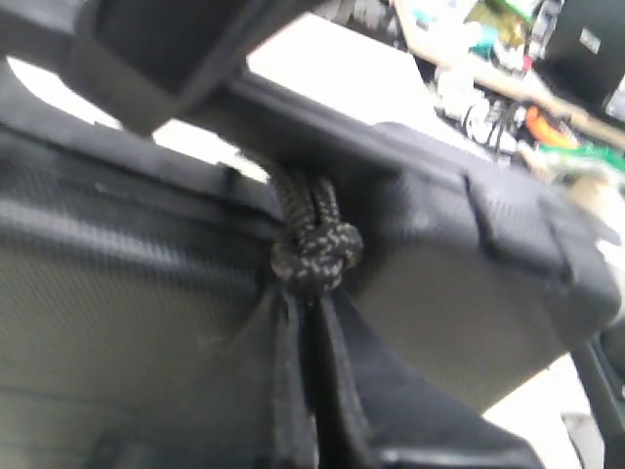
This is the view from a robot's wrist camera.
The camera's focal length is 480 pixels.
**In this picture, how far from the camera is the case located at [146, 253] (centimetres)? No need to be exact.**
Depth: 12 cm.

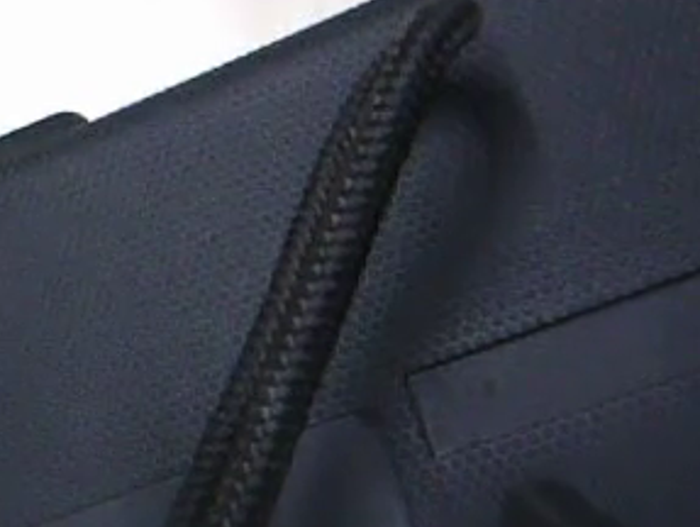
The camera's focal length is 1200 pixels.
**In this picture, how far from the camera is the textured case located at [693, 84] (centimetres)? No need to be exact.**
Depth: 17 cm.

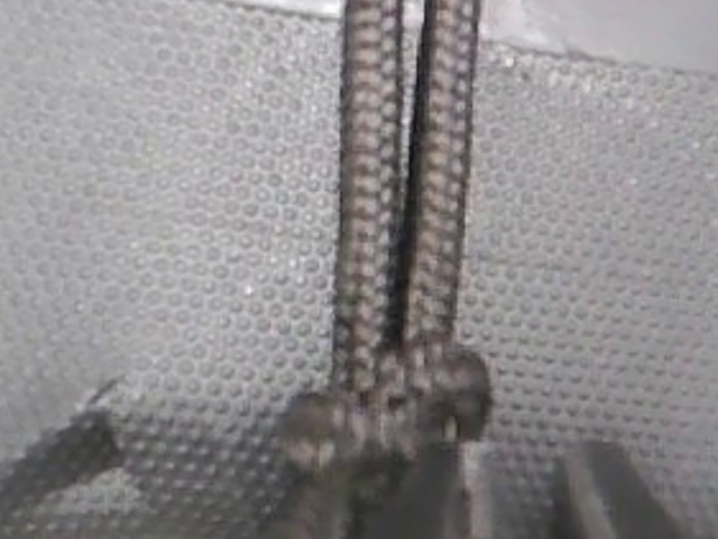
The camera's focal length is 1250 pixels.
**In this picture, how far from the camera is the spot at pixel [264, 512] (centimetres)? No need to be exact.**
Depth: 13 cm.

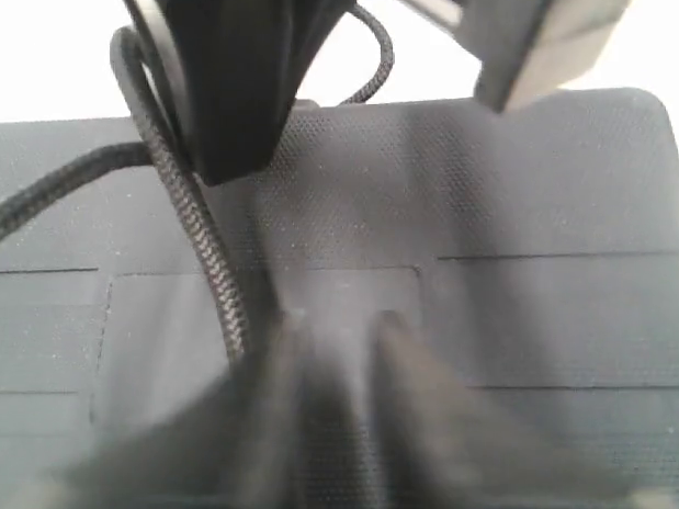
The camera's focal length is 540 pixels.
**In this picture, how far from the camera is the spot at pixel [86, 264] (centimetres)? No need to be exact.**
Depth: 17 cm.

